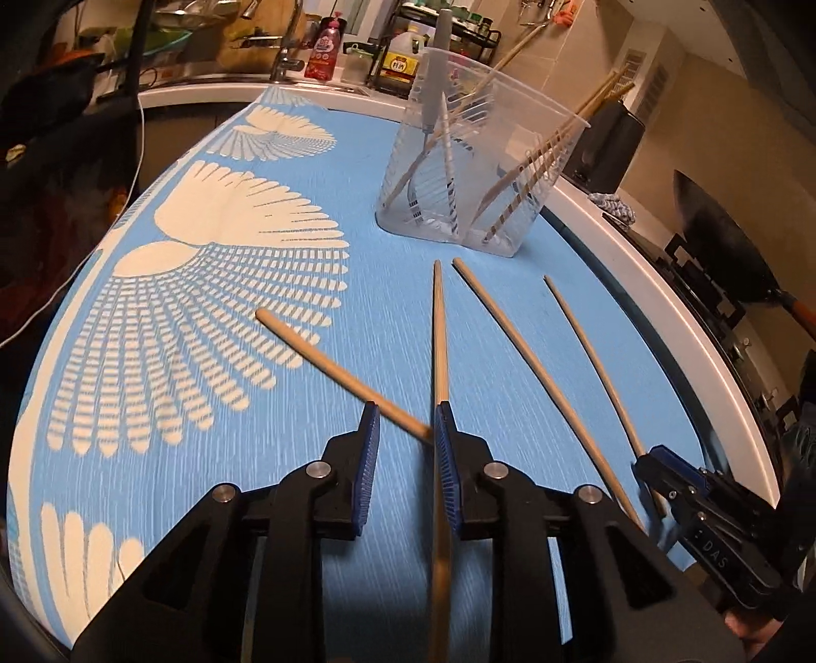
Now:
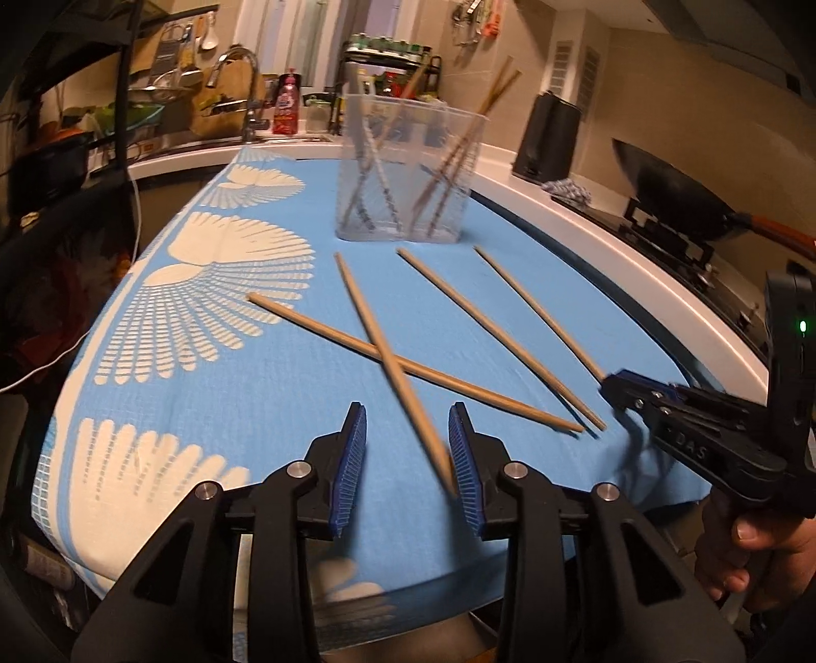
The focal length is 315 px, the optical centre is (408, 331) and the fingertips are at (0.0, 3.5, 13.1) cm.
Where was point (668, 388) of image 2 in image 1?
[698, 476]
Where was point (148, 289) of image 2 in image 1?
[118, 283]
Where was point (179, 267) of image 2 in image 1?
[165, 247]
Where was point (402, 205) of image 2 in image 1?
[464, 201]
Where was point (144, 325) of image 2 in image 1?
[107, 349]
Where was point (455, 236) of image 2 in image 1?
[514, 250]
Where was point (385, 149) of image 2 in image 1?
[455, 126]
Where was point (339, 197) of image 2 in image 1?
[389, 173]
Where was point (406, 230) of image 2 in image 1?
[462, 232]
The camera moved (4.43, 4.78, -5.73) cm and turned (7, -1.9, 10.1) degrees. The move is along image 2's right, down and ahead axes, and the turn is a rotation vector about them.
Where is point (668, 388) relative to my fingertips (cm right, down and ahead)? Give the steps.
Same point in image 1: (698, 476)
Lens distortion: too large to triangulate
Depth by eye ~ 15.4 cm
Right of the camera ~ 17.3 cm
Down from the camera ~ 3.8 cm
Offset = (right, down, depth) - fingertips = (17.3, 3.8, 15.4) - (0.0, 3.5, 13.1) = (17.3, 0.3, 2.3) cm
Between the fingers? no
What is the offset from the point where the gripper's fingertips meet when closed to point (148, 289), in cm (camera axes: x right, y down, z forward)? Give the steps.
Same point in image 1: (118, 283)
Lens distortion: too large to triangulate
Depth by eye ~ 17.9 cm
Right of the camera ~ -20.1 cm
Down from the camera ~ -3.2 cm
Offset = (right, down, depth) - fingertips = (-20.1, -3.2, 17.9) - (0.0, 3.5, 13.1) = (-20.1, -6.7, 4.8) cm
Between the fingers? no
